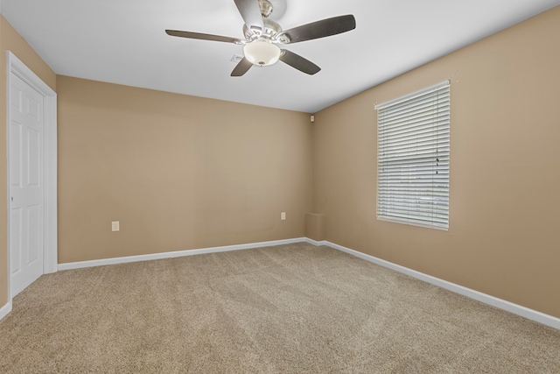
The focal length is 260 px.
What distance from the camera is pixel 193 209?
3.94 m

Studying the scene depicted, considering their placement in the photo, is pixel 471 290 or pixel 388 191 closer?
pixel 471 290

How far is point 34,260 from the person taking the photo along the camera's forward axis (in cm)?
289

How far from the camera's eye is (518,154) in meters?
2.16

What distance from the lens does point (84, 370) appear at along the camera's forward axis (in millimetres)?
1498

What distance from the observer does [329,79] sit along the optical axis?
10.8 feet

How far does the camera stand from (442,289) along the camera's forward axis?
2666 mm

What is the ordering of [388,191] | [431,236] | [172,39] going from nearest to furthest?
[172,39]
[431,236]
[388,191]

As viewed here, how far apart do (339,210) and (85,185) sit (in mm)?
3570

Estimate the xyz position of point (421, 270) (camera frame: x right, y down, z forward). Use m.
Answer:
(1.59, 0.94, 2.95)

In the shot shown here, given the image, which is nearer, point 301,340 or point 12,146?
point 301,340

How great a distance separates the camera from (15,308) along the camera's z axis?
222 cm

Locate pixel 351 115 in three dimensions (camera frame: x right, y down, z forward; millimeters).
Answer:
(1074, -1081, 3953)

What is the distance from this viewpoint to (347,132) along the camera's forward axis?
159 inches

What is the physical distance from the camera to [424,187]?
9.62ft

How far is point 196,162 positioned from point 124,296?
204cm

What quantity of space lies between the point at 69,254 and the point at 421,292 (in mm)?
4092

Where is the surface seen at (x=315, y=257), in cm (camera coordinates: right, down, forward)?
(52, 102, 383)

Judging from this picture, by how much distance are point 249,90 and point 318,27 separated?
2087mm

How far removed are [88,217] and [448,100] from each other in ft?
14.5

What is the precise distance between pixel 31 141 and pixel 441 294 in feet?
14.8

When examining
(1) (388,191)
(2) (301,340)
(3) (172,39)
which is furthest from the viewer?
(1) (388,191)

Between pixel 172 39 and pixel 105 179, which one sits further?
pixel 105 179
